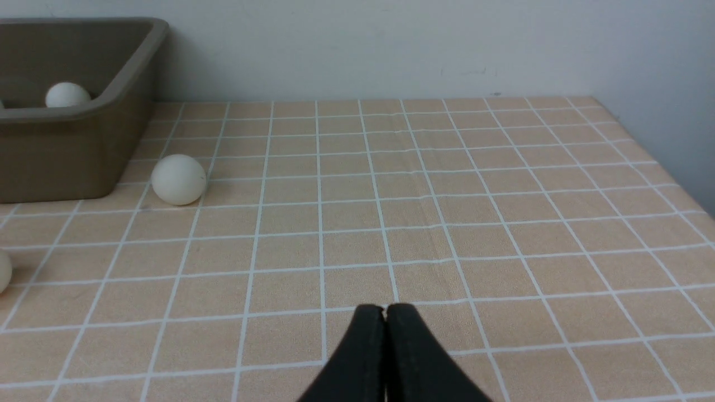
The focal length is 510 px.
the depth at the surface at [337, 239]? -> 0.379 metres
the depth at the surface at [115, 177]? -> 0.428 metres
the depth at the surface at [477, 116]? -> 0.535 metres
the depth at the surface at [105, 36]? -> 0.507 metres
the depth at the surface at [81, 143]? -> 0.373 metres
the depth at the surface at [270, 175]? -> 0.450 metres
